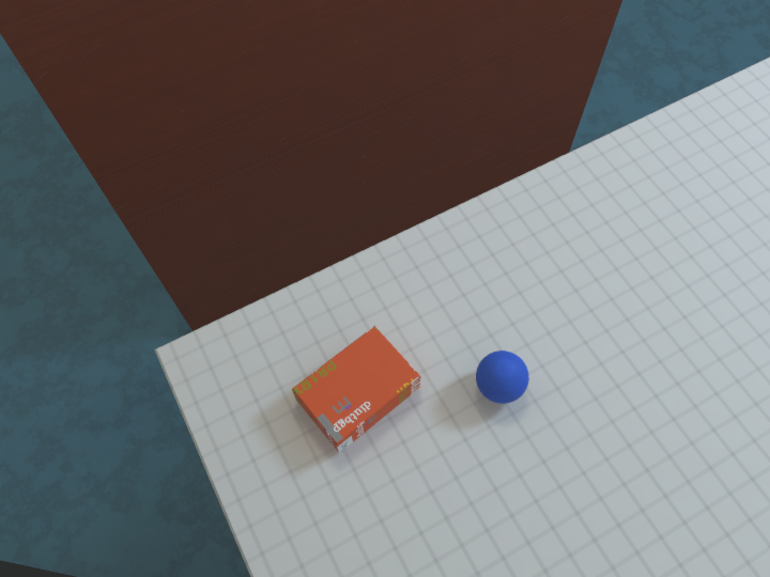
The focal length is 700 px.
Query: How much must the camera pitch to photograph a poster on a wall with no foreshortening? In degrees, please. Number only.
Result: 63
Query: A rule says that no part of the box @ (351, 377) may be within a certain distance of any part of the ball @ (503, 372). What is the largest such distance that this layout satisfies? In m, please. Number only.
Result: 0.042
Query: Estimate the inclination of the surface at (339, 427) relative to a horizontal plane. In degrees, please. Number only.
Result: 0
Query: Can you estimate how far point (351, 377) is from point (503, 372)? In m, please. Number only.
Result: 0.112
